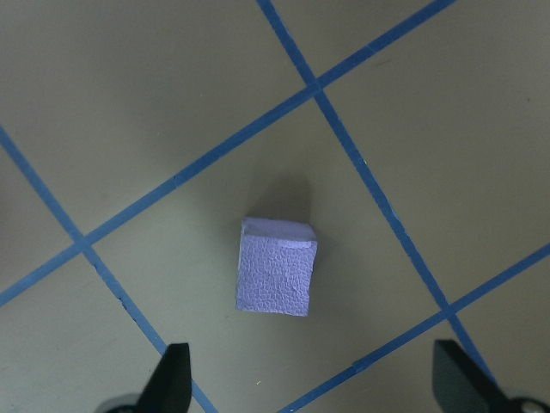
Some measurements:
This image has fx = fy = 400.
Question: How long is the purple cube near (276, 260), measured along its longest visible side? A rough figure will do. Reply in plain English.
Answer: That's around 0.08 metres.

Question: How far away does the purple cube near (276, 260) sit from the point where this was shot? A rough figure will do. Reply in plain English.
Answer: That's 0.29 metres.

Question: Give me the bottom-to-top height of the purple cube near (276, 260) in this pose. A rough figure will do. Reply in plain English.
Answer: I'd say 0.07 metres.

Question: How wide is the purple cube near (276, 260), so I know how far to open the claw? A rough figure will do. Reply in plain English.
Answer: Maybe 0.05 metres.

